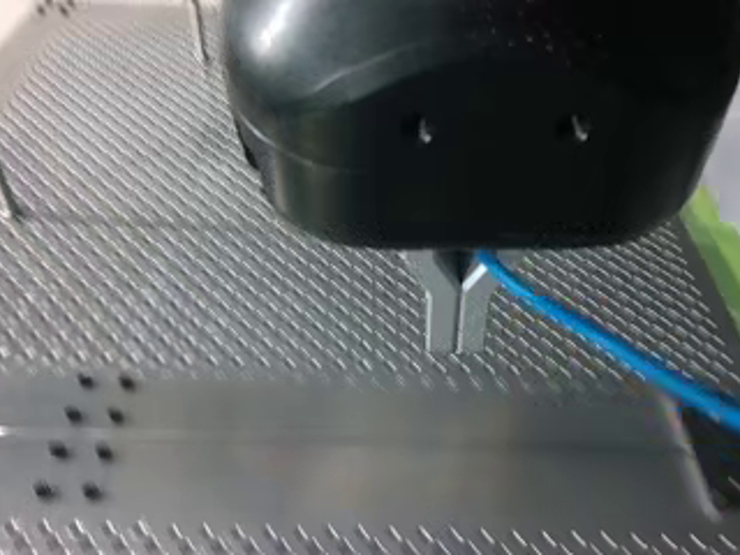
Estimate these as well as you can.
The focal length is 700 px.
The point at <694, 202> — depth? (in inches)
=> The point at <694, 202> sits about 28.9 inches away.
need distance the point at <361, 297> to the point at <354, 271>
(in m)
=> 0.033 metres
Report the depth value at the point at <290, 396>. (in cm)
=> I'd say 53.2 centimetres.
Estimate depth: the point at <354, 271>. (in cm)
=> It's about 63.7 centimetres away.
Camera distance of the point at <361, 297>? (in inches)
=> It's about 24.2 inches away.
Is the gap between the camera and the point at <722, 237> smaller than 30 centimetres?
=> nope
